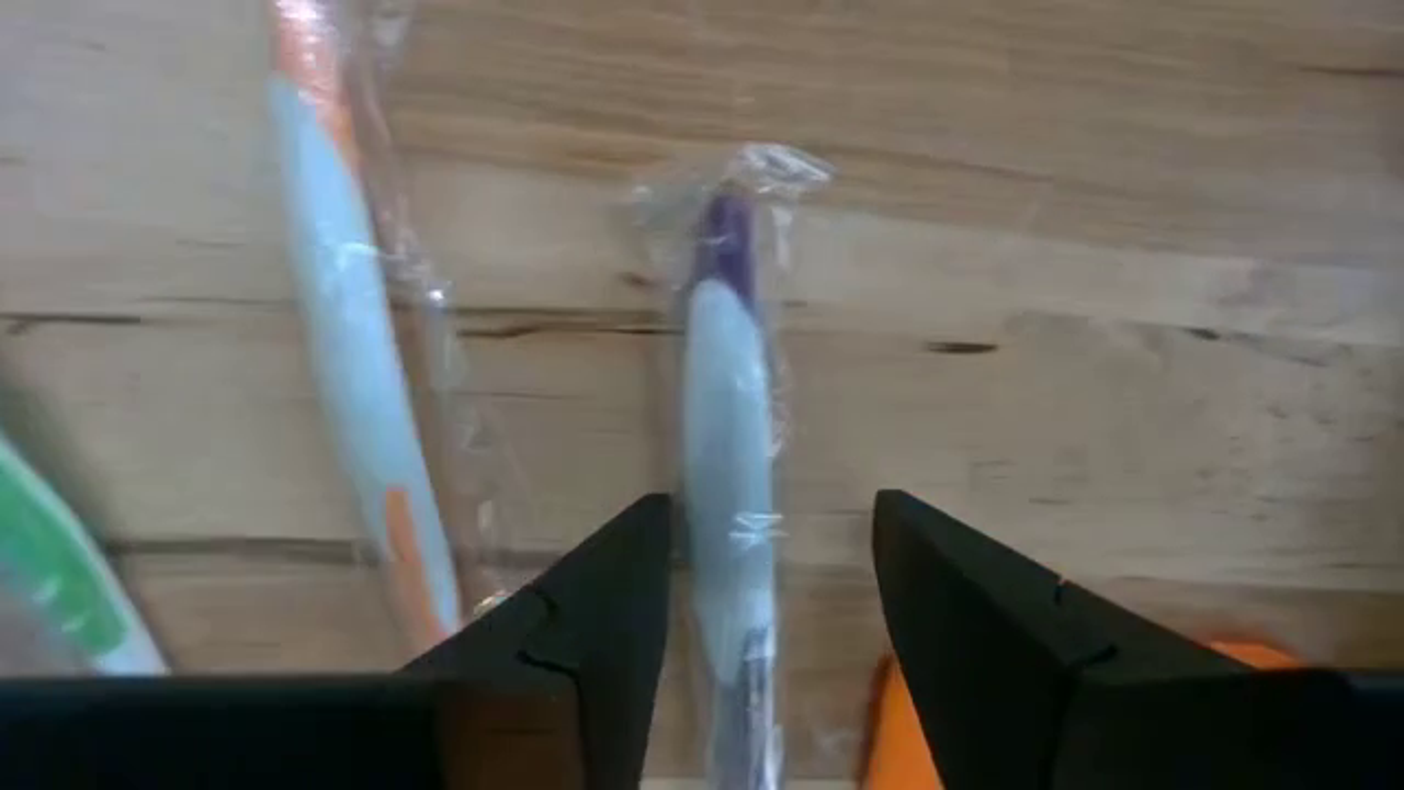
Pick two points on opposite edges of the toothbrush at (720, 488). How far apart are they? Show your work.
Physical span ≈ 1.3 cm
Edge pixels: (682, 490), (770, 487)
Apparent span = √((770 − 682)² + (490 − 487)²) = 88 px
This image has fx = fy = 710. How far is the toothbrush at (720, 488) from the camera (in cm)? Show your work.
Distance = focal length × physical span ÷ apparent span = 710 × 1.3 ÷ 88 = 10.5 cm
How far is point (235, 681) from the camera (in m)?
0.035
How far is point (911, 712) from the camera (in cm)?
11.9
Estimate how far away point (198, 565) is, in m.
0.099
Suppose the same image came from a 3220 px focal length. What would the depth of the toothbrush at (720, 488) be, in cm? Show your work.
Distance = focal length × physical span ÷ apparent span = 3220 × 1.3 ÷ 88 = 47.6 cm
